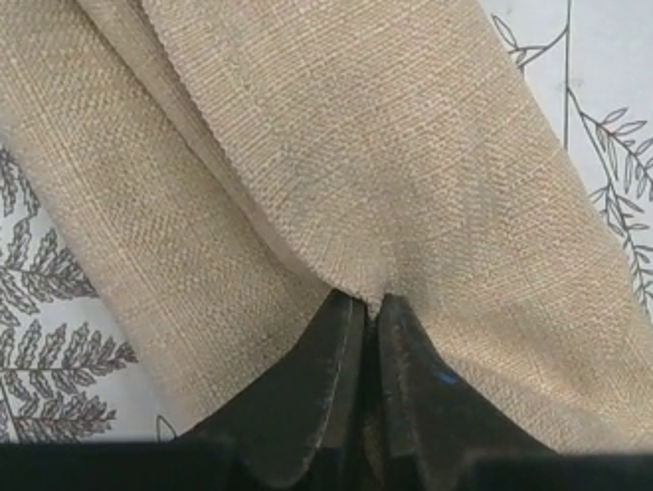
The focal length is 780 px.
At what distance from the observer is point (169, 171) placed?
140mm

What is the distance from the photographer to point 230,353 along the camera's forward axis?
143mm

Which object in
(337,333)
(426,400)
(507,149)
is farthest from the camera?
(507,149)

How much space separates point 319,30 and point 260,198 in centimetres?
3.0

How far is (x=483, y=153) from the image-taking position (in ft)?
0.452

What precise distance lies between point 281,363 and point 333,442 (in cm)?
2.8

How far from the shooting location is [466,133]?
0.448 feet

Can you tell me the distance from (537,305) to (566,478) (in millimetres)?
117

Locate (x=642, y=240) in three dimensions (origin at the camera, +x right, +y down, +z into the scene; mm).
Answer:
(72, -1, 172)

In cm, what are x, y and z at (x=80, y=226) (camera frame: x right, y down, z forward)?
(-4.3, -0.3, 13.8)

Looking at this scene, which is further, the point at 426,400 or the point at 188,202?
the point at 188,202

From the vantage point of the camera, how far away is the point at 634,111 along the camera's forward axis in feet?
0.566

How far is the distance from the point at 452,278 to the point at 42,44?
8.3 cm

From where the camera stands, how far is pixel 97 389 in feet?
0.485

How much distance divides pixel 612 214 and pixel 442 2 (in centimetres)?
6.7

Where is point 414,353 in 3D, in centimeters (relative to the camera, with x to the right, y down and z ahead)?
(1.2, 1.5, 10.8)

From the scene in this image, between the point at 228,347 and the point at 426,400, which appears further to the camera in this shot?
the point at 228,347

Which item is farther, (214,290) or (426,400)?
(214,290)

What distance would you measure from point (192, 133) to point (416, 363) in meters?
0.060

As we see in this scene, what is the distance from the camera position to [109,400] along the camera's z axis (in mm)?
148

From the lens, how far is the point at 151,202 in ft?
0.458

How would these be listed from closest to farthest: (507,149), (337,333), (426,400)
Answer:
(426,400) → (337,333) → (507,149)

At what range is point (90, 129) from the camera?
13.7 cm
